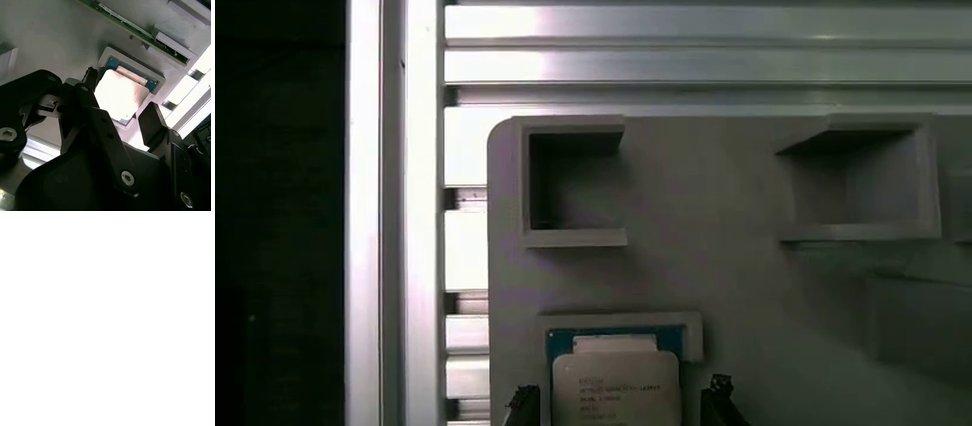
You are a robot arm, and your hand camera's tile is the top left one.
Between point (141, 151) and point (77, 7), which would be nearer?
point (141, 151)

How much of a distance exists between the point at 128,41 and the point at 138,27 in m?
0.016

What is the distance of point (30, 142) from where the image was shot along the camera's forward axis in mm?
224

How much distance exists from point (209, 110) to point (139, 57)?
98mm

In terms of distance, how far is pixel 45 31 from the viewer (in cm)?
14.4

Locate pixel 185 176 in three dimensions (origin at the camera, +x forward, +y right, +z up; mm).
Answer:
(79, 37, -33)

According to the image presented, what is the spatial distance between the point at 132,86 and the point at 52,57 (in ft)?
0.249

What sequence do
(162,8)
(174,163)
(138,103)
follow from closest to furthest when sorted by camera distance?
(174,163), (162,8), (138,103)

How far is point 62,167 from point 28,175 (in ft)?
0.038

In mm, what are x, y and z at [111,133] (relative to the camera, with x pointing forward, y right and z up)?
(84, 3, -13)

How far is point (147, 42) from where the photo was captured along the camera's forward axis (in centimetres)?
11.6

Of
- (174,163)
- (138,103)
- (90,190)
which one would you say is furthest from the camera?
(138,103)

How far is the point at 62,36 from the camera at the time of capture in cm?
14.6

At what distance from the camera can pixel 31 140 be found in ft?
0.724

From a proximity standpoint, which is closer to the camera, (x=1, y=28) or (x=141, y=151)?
(x=141, y=151)

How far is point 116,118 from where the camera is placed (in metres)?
0.169

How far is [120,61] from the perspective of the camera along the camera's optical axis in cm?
14.2

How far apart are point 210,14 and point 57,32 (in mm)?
113

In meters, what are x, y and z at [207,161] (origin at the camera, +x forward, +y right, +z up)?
(0.103, 0.061, -0.034)

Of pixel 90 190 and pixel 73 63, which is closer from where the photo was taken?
pixel 90 190

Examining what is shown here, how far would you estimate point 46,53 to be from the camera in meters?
0.154

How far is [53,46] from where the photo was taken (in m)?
0.150

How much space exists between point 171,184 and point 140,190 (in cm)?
1.6
